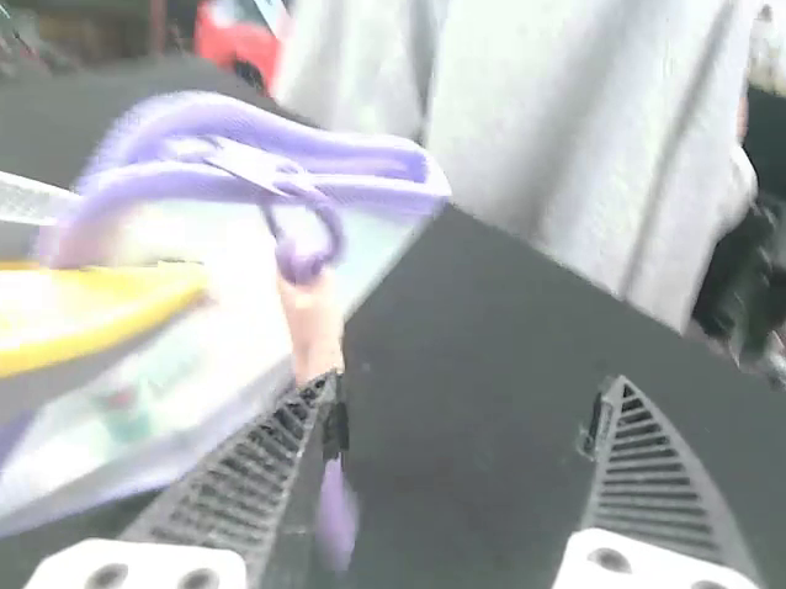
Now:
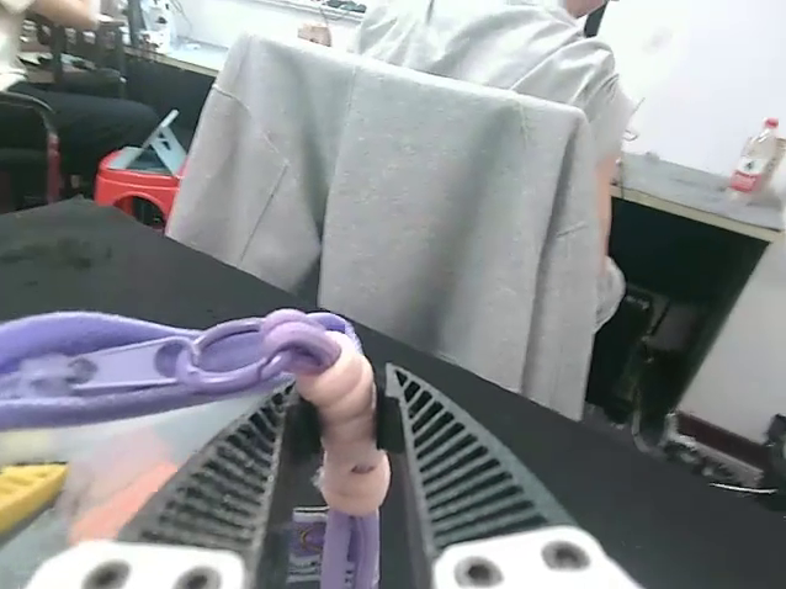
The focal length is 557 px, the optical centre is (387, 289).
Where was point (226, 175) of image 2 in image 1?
[332, 34]
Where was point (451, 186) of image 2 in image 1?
[578, 59]
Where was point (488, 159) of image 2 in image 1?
[626, 28]
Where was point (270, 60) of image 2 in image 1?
out of view
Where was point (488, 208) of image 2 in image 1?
[617, 88]
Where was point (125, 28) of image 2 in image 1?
out of view
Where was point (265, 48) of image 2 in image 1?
out of view
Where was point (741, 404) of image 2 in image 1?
out of view
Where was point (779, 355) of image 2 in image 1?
out of view
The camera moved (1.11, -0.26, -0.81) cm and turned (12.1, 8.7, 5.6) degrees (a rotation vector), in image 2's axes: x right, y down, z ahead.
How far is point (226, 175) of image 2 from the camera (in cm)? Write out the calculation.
Same point in image 1: (332, 34)
Lens distortion: small
With the camera's turn undone = (332, 34) rotated by (-12.1, -8.7, -5.6) degrees = (233, 171)
Parallax in x = 233 - 226 = 7 px, too small to triangulate
Depth by eye ≈ 72.4 cm
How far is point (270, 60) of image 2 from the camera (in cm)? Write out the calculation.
Same point in image 1: out of view, so can't triangulate
Depth by eye ≈ 67.4 cm
